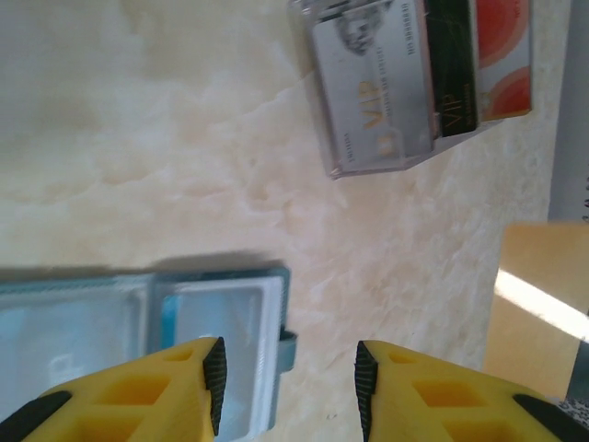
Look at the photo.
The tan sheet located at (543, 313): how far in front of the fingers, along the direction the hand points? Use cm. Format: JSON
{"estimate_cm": 4.9}

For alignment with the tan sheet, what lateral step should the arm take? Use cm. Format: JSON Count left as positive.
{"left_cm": -10.5}

